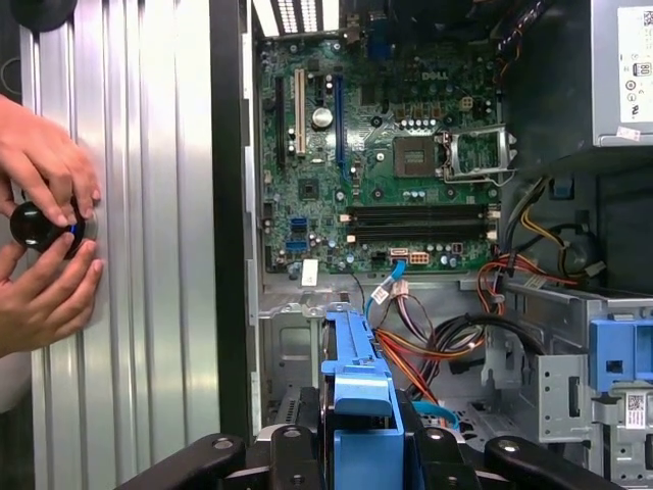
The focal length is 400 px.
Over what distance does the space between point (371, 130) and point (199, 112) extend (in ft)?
0.616

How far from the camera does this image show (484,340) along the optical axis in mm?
378

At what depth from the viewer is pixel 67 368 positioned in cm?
44.4

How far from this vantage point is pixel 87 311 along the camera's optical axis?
0.431 metres

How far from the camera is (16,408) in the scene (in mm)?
530

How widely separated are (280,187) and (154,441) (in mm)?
315

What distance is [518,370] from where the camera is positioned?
0.376m

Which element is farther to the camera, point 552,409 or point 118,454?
point 118,454

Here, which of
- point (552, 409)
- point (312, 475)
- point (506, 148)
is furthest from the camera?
point (506, 148)

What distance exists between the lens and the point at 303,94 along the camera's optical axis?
40.7 centimetres

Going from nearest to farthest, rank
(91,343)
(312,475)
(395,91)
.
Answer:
(312,475), (395,91), (91,343)

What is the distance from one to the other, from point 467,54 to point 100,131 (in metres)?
0.401

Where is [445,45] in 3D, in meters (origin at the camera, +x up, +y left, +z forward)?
(0.211, -0.122, 0.413)

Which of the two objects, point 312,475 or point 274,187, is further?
point 274,187

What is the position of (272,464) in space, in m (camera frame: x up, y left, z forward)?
(-0.050, 0.013, 0.093)

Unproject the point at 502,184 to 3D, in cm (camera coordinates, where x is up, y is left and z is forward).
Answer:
(6.6, -17.4, 39.8)

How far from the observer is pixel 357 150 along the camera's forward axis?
417mm

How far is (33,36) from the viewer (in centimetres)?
43.9

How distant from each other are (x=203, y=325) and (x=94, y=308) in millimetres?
124

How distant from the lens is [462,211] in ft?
1.351

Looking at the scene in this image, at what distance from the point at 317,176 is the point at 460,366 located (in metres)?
0.253

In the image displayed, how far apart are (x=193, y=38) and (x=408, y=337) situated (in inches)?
15.64
